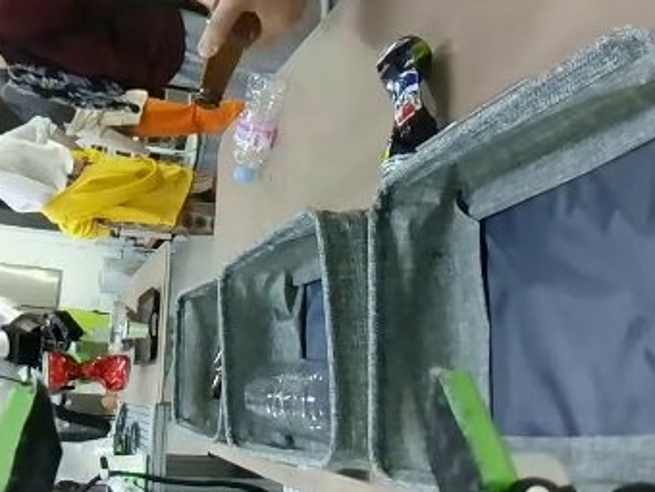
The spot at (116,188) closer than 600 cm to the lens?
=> Yes
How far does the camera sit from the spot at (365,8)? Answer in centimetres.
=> 77.5 cm
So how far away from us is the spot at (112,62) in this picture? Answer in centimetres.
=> 199.8 cm
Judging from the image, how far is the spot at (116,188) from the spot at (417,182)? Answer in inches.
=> 94.4 in
